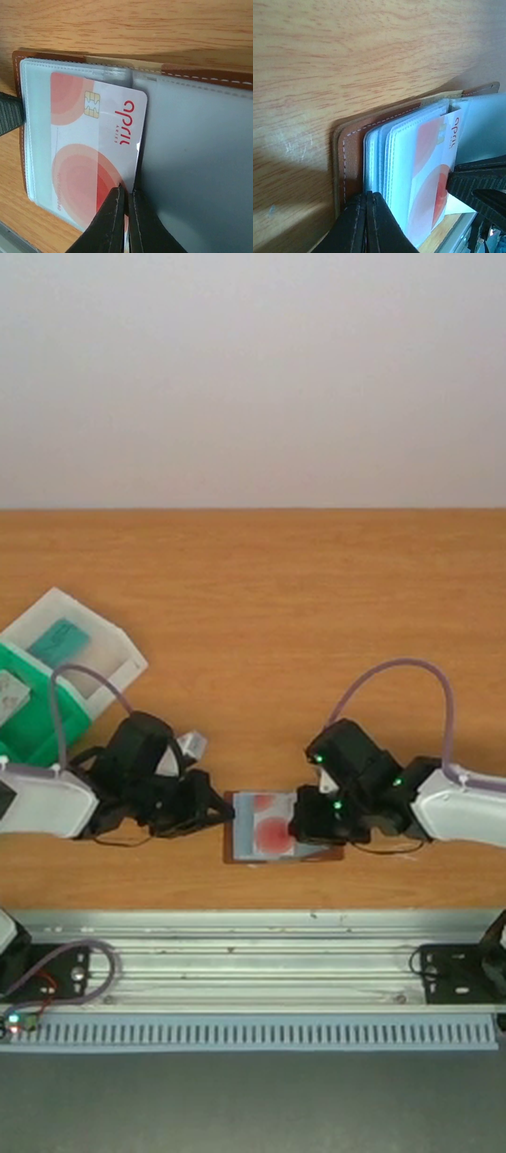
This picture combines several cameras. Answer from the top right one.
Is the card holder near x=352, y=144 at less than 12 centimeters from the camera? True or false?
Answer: true
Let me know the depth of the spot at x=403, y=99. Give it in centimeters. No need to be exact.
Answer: 11 centimeters
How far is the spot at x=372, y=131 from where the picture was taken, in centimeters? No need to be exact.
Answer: 9 centimeters
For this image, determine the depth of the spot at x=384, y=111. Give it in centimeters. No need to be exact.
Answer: 10 centimeters
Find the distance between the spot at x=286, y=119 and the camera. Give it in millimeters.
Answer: 64 millimeters
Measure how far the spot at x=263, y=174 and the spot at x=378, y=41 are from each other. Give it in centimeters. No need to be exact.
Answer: 6 centimeters
